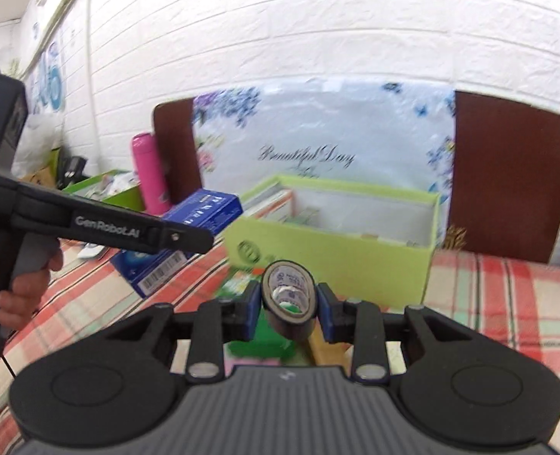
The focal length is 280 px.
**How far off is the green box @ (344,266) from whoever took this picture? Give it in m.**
0.310 metres

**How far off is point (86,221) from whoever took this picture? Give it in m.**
0.107 metres

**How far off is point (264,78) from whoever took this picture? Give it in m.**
0.459 metres

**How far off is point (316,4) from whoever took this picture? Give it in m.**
0.355 metres

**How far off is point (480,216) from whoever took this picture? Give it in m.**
0.355 metres

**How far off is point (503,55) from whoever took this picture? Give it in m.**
0.255 metres

